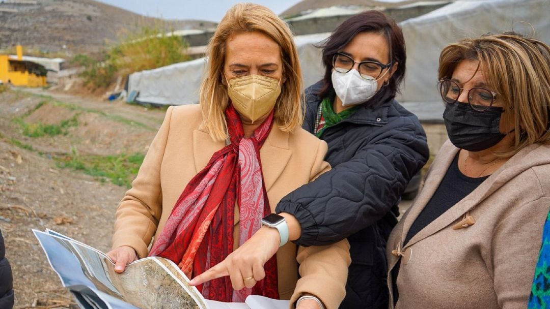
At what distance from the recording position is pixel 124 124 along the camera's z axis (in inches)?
493

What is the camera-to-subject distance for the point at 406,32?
7.59 metres

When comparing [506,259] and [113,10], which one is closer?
[506,259]

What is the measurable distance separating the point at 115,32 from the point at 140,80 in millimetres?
5916

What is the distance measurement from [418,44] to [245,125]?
6378 millimetres

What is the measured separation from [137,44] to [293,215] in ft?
70.9

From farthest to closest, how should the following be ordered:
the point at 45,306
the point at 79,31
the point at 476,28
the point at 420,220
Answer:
the point at 79,31
the point at 476,28
the point at 45,306
the point at 420,220

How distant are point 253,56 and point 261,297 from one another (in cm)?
81

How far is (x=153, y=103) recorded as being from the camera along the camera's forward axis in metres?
18.3

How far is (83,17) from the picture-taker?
4881cm

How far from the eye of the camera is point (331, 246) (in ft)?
5.25

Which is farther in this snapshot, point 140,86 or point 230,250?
point 140,86

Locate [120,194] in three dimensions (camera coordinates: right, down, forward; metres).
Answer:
(-2.30, 0.60, 7.04)

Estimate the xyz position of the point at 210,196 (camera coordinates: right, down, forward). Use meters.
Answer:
(-0.23, 0.15, 1.65)

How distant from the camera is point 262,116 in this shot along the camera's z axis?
179 cm

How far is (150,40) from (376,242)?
20462 millimetres

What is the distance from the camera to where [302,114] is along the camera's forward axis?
2.01 m

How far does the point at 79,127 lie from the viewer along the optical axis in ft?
43.8

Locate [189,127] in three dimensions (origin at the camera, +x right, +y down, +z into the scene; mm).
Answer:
(-328, -105, 1815)

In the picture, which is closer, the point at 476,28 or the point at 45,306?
the point at 45,306

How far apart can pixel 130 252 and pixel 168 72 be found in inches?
649

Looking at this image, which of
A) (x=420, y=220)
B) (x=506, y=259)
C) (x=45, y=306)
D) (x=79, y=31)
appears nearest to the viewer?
(x=506, y=259)

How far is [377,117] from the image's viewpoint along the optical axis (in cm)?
195
